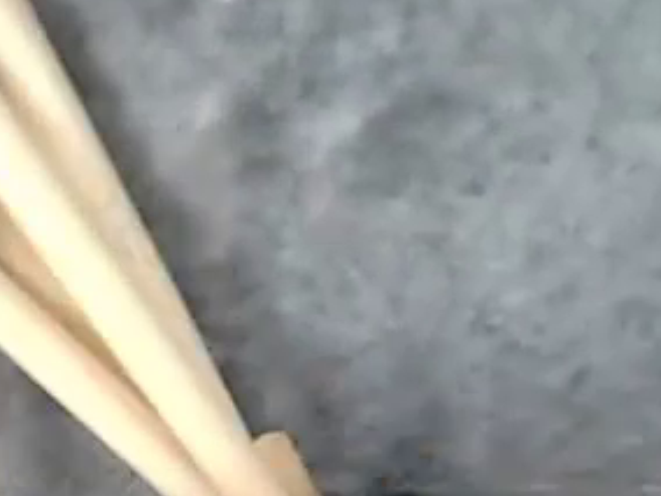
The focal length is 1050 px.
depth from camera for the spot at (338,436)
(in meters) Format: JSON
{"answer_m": 0.112}
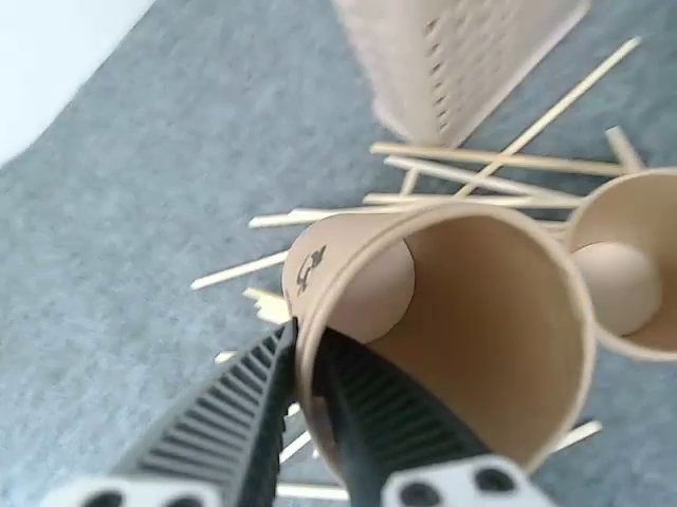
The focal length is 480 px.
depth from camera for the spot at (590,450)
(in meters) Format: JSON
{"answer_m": 0.263}
